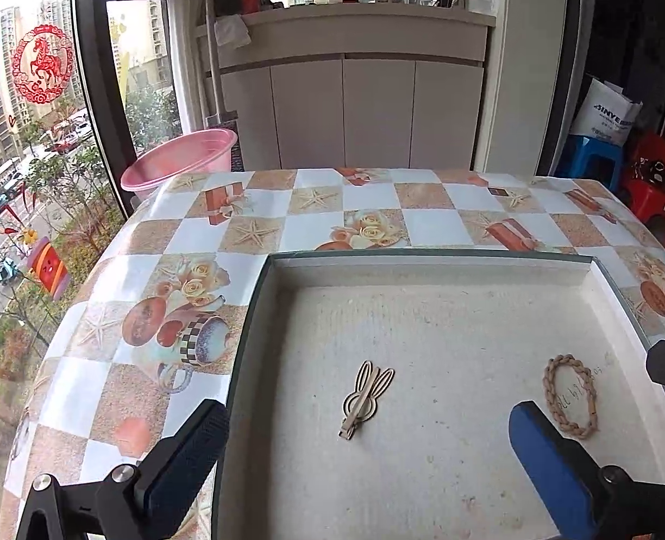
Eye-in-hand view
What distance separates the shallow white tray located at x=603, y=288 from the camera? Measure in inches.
8.8
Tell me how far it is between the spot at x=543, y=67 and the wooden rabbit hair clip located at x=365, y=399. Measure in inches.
55.7
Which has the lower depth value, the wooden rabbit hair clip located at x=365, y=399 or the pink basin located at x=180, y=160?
wooden rabbit hair clip
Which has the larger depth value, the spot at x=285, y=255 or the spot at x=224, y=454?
spot at x=285, y=255
